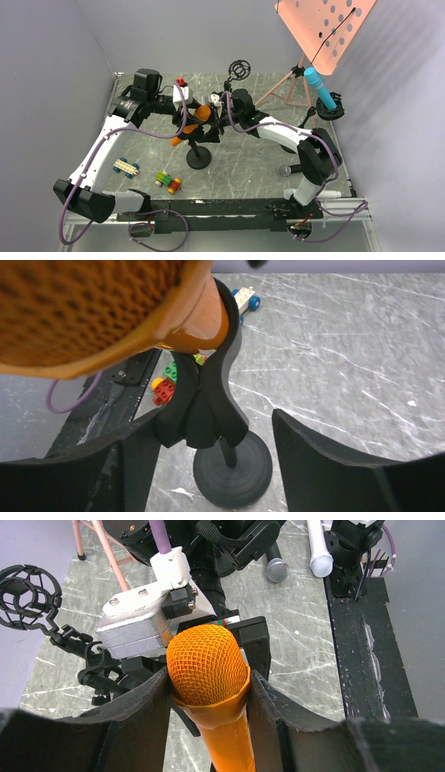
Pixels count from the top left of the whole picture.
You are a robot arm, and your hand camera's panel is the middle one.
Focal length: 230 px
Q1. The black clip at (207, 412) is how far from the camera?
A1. 13.9 centimeters

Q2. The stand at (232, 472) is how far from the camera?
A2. 31.0 centimeters

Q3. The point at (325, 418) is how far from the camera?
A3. 34.5 centimeters

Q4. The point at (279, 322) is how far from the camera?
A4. 46.2 centimeters

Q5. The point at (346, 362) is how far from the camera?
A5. 39.2 centimeters

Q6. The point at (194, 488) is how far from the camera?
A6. 31.6 centimeters

